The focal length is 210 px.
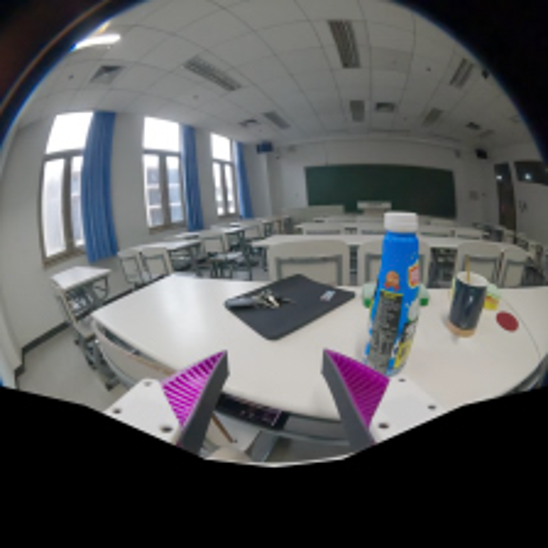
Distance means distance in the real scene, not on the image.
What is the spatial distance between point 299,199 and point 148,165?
431.0cm

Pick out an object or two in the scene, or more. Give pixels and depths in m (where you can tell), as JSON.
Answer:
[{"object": "white table", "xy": [196, 319], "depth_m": 0.469}, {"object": "green blackboard", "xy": [373, 187], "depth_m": 5.082}, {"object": "dark cup", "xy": [468, 299]}, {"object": "clear plastic bottle", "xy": [395, 292]}]

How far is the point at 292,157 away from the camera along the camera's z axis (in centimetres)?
563.9

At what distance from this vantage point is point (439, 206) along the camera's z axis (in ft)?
14.778

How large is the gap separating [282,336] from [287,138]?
611.7 cm

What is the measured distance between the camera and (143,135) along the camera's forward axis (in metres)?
2.354

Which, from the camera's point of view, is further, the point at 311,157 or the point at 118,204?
the point at 311,157

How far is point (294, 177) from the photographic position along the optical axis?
5801 millimetres

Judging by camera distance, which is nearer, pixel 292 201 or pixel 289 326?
pixel 289 326

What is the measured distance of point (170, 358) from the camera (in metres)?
0.327

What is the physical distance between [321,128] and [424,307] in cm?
560.4

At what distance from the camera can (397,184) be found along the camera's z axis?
4.815m

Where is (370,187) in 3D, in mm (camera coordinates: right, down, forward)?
(2631, -2352, 5099)

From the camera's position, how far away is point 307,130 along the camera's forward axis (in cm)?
460.8

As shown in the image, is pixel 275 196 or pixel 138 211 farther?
pixel 275 196

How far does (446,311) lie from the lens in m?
0.348

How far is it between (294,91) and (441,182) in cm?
480.8

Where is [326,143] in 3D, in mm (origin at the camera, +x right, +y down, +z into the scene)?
(1503, -3739, 5209)
